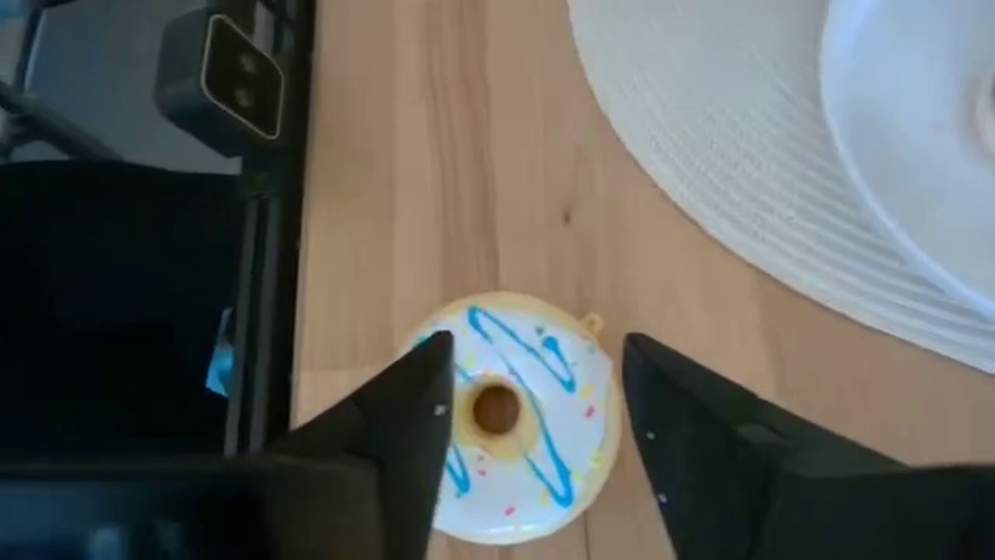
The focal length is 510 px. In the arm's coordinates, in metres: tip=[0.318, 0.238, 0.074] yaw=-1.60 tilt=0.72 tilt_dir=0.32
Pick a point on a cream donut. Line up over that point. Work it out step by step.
Cream donut: at (512, 420)
Where the gripper would land: (582, 387)
Error right in the picture ≈ -0.024 m
Error up in the picture ≈ -0.010 m
Picture right, in the arm's axes = (cos(yaw), sin(yaw)) = (cos(-1.60), sin(-1.60)) = (-0.029, -1.000)
Picture up, in the arm's axes = (-sin(yaw), cos(yaw)) = (1.000, -0.029)
Move = error right * picture right + error up * picture up = -0.024 * (-0.029, -1.000) + (-0.010) * (1.000, -0.029) = (-0.009, 0.024) m
Goal = tip + move = (0.318, 0.238) + (-0.009, 0.024) = (0.309, 0.262) m
Length of the move = sqrt((-0.009)^2 + 0.024^2) = 0.026 m
Lined up before moving (within 0.02 m)? 0.026 >= 0.02, so no
